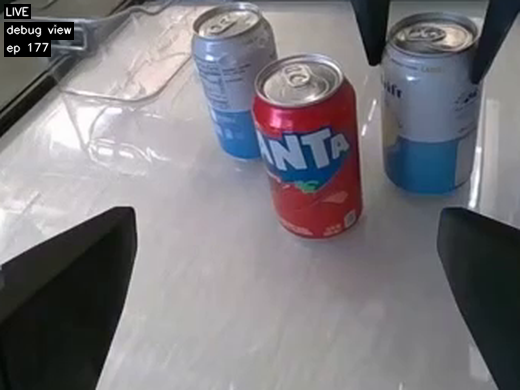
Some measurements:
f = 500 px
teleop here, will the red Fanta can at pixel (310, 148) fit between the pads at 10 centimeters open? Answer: Yes
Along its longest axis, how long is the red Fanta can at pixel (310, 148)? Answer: ~12.5 centimeters
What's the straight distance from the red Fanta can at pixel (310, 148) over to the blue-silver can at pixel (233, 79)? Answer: ~11.5 centimeters
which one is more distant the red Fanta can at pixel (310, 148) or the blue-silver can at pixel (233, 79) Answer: The blue-silver can
